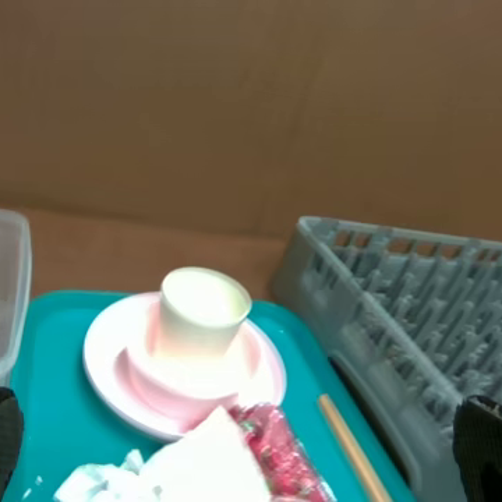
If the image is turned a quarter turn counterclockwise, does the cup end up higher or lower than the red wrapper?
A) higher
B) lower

B) lower

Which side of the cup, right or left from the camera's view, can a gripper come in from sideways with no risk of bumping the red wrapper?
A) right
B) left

B) left

